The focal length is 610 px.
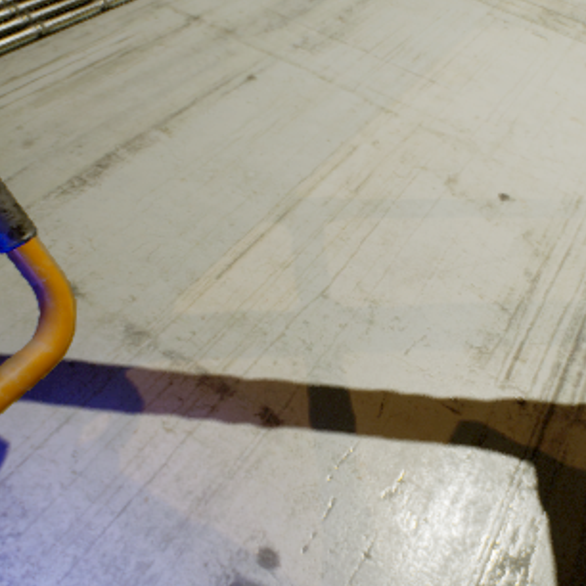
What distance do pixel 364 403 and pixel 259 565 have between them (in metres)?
0.57

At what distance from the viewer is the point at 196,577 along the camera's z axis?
161 cm

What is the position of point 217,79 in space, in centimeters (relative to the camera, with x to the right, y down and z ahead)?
(-35, -106, 306)

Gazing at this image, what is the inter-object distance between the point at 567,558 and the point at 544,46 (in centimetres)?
314

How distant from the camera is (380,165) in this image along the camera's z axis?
8.97ft

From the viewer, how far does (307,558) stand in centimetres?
164

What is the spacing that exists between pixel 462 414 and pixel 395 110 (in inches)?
67.5

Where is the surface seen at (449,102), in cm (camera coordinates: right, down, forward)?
(83, -101, 313)

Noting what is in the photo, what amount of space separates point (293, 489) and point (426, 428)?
0.46 m

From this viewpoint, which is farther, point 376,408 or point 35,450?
point 376,408

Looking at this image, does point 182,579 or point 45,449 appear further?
point 45,449

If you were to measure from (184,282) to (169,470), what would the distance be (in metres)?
0.69

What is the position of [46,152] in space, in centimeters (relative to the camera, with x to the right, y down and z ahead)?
(-97, -57, 261)

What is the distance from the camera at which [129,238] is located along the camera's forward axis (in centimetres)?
234

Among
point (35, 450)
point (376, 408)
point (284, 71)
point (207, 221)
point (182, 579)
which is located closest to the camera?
point (182, 579)

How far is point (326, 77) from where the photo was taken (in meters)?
3.17

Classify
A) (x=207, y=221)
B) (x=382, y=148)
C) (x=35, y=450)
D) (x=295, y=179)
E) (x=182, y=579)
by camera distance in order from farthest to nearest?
(x=382, y=148) → (x=295, y=179) → (x=207, y=221) → (x=35, y=450) → (x=182, y=579)

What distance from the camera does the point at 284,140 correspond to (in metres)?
2.79

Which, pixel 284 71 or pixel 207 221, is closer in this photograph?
pixel 207 221

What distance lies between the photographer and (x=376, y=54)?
3.37 metres

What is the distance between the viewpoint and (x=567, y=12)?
13.2 ft

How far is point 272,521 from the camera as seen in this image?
170cm

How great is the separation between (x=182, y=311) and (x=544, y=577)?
1.37m
